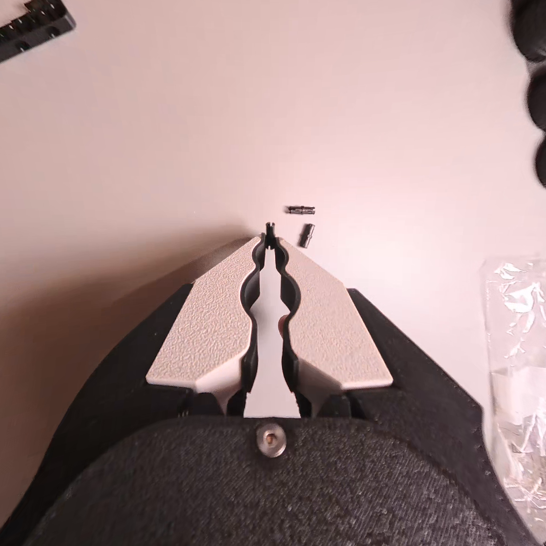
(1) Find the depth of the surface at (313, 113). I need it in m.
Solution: 0.154 m.
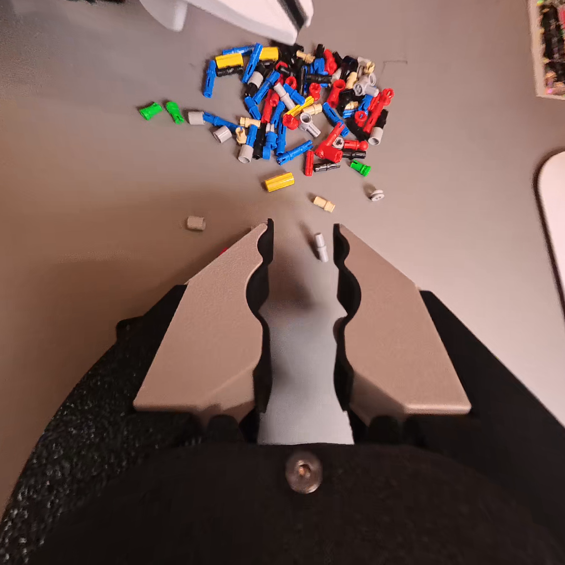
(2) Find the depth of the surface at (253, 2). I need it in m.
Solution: 0.095 m.
